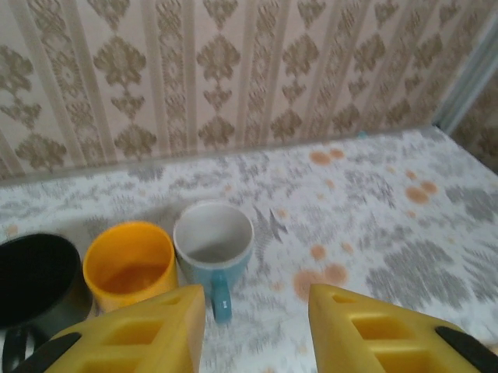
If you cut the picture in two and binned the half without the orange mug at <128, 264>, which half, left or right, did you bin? Right.
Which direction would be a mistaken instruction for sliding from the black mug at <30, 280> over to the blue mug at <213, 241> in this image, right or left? Left.
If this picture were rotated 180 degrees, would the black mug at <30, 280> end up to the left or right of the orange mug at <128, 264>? Right.
